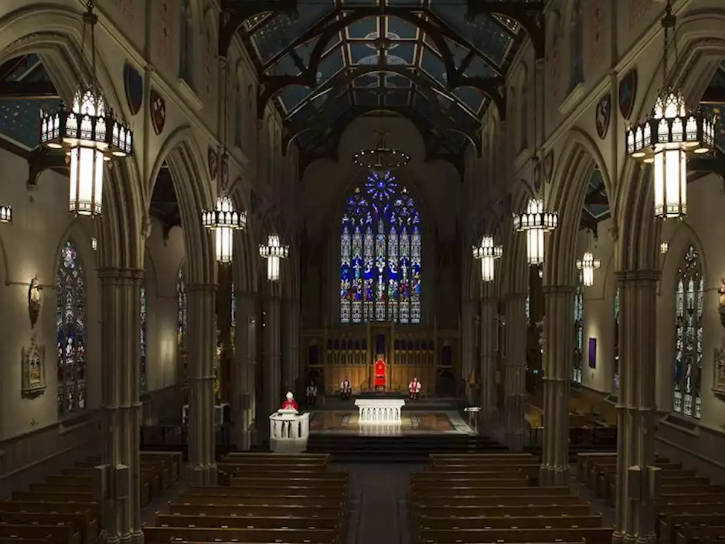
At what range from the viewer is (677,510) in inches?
618

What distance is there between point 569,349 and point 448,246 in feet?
68.2

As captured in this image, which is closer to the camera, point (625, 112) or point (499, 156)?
point (625, 112)

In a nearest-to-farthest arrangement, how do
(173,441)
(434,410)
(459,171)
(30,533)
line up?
(30,533) < (173,441) < (434,410) < (459,171)

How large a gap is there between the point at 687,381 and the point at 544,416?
19.2 ft

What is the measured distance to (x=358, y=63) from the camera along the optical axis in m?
31.9

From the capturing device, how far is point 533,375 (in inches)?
1360

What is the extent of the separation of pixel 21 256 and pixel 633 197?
608 inches

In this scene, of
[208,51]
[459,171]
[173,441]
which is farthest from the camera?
[459,171]

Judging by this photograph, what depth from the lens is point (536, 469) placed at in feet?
65.5

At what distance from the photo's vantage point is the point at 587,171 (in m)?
18.2

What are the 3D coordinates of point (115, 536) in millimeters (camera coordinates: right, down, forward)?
(-4492, 4815, 13771)

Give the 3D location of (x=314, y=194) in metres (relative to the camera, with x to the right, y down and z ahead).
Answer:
(-2.54, -4.16, 41.11)

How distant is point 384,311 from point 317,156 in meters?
8.85

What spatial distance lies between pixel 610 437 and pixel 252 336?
13100 millimetres

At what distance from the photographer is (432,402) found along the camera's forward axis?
118ft

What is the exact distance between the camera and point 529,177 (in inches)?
900

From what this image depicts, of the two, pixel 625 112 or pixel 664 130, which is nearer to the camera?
pixel 664 130

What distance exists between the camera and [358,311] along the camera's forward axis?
4031 centimetres

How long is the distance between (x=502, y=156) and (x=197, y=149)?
42.7 feet

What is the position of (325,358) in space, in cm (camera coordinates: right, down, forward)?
(-190, 445, 3885)

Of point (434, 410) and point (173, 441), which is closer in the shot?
point (173, 441)

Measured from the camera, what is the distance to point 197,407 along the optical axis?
65.5 feet
